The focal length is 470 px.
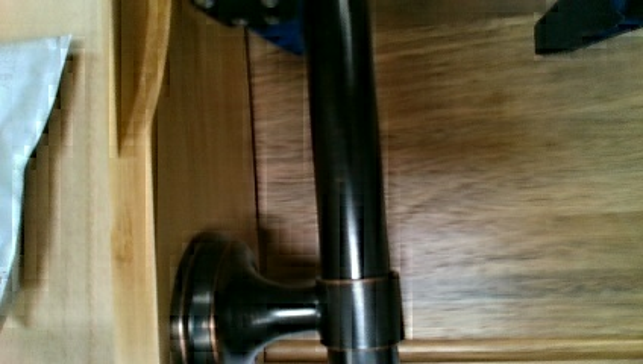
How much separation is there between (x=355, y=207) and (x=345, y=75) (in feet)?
0.132

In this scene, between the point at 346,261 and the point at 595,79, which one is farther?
the point at 595,79

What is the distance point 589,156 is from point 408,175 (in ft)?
0.245

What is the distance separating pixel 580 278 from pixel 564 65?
89 millimetres

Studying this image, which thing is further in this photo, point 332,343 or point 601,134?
point 601,134

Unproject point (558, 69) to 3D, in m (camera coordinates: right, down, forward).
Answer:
(0.098, -0.046, 0.200)

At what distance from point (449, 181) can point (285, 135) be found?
76 millimetres

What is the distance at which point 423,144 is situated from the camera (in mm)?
205

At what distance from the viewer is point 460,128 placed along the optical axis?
0.203 meters

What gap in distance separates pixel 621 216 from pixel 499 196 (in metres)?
0.049

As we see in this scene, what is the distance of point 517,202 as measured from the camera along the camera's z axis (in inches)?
7.82

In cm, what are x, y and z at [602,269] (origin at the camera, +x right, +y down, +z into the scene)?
(11.3, 3.8, 19.4)

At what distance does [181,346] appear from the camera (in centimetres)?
13.9

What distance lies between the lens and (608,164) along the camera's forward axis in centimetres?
19.5

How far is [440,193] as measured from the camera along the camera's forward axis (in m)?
0.203

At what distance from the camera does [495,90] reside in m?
0.203

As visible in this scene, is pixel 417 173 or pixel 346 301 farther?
pixel 417 173

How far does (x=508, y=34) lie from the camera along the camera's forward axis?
203mm

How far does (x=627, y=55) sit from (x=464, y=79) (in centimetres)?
6.7

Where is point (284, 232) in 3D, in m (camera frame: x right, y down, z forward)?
(-0.020, 0.025, 0.211)

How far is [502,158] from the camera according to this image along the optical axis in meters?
0.200
